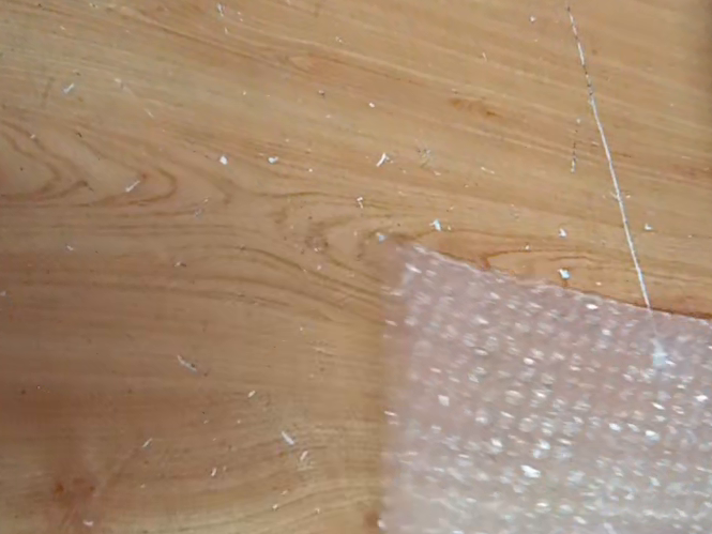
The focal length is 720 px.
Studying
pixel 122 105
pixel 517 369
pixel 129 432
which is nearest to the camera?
pixel 129 432

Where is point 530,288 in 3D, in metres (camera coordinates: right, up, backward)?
(0.073, -0.009, -0.294)

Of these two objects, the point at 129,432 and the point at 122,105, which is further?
the point at 122,105

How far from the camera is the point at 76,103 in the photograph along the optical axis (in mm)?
240

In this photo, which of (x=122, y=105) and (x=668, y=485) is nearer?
(x=122, y=105)

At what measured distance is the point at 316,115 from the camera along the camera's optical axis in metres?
0.279

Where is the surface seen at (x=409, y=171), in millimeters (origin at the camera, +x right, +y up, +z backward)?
(22, 35, -288)

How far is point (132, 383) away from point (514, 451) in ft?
0.452

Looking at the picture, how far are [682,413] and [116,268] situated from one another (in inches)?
9.38

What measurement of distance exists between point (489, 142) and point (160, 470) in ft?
0.609

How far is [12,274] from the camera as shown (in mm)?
214

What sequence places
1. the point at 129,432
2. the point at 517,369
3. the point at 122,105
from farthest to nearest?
the point at 517,369
the point at 122,105
the point at 129,432

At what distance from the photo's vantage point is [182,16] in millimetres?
268

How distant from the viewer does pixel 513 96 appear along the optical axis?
328 mm

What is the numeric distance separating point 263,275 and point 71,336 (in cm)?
6.4

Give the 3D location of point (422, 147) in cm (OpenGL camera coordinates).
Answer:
(2.8, 4.6, -29.5)

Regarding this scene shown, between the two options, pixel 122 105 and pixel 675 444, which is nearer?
pixel 122 105

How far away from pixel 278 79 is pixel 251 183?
0.044 m

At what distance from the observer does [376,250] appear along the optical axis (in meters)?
0.268

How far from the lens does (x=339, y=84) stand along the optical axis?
288mm

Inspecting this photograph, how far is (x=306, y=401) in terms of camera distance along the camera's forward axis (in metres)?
0.238

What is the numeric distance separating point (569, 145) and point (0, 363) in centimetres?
24.9

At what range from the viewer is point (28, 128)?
23.1cm
